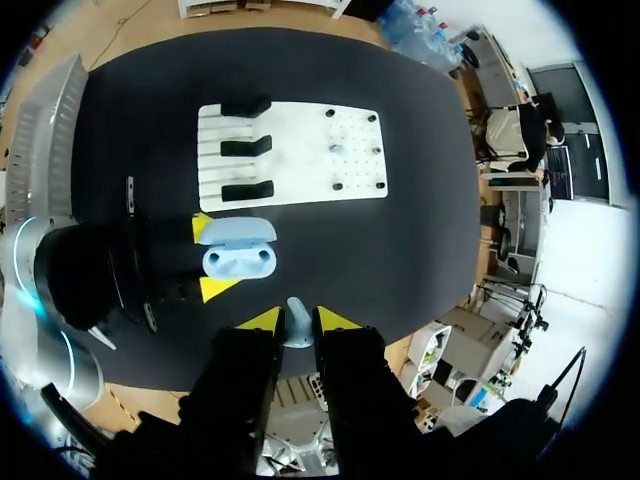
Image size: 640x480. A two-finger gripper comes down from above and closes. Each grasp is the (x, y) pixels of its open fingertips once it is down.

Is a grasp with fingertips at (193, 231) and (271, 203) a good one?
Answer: Yes

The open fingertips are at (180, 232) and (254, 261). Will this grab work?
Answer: No

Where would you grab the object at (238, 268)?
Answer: [[193, 245], [284, 241]]

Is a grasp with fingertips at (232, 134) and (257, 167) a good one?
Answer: No

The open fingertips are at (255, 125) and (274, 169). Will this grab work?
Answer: Yes

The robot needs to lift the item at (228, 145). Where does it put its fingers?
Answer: [[244, 135], [245, 165]]

